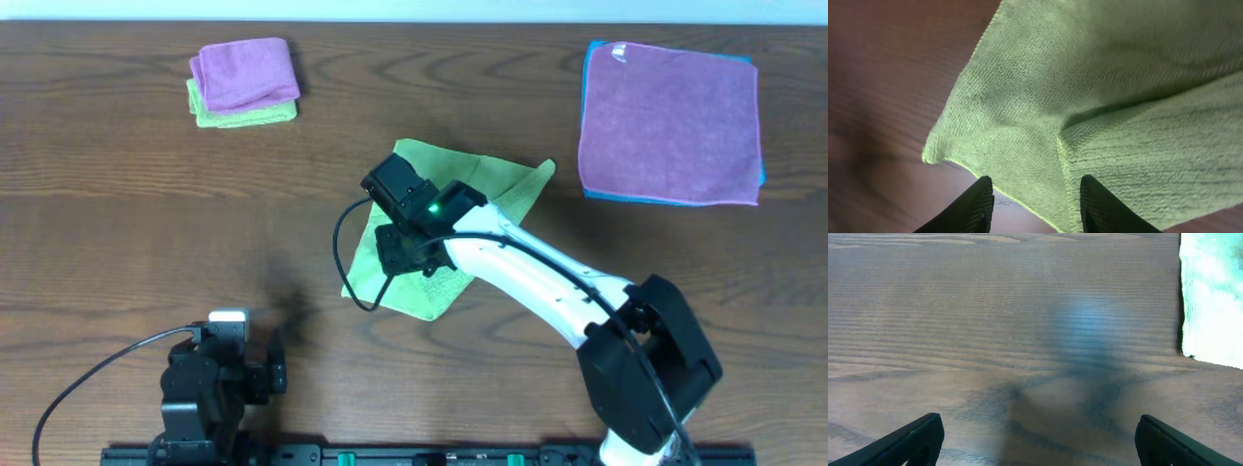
**Robot, how far forward along the gripper's pointing direction is the green cloth seen at 1088,84 from your fingertips in m?**
0.071 metres

**Would the jaws have to travel up or down in the wrist-cam image to be aimed directly at the green cloth seen at 1088,84?**
up

**How big is the sideways gap from the hand to the green cloth seen at 1088,84, and which way in m?**
0.038 metres to the right

